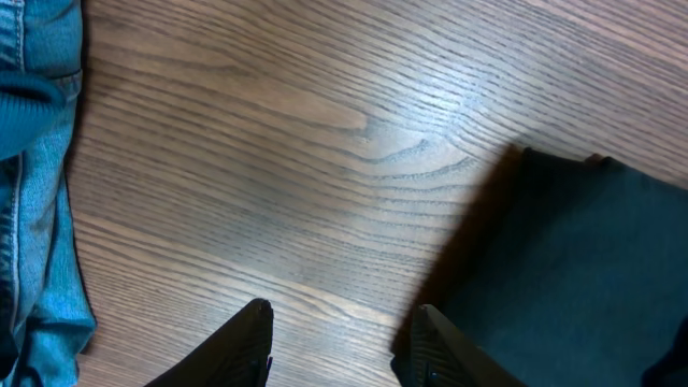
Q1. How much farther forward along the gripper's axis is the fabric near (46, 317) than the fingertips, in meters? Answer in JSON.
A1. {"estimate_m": 0.104}

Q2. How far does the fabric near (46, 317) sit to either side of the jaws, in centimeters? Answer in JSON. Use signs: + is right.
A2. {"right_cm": -20.4}

